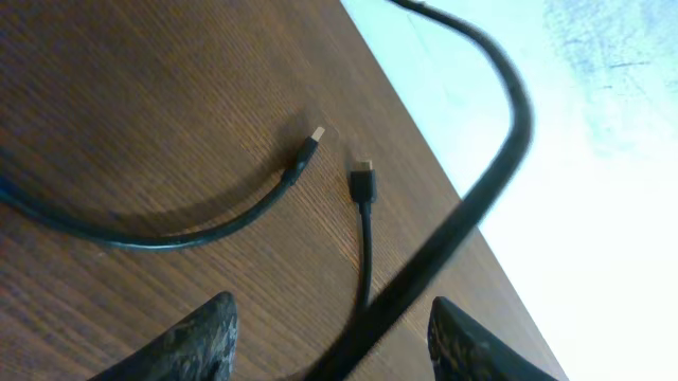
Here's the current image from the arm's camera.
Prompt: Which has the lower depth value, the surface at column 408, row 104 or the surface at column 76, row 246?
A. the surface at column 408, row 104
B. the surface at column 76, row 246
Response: B

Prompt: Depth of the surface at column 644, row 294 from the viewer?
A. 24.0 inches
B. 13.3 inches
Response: B

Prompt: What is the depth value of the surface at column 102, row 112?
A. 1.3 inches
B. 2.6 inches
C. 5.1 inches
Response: C

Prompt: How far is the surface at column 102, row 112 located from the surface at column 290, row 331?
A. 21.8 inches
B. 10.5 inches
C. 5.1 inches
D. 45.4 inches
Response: C

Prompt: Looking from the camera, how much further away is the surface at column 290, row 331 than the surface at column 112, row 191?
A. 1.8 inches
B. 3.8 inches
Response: A

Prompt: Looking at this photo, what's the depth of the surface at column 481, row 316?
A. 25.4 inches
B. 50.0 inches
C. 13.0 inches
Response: C

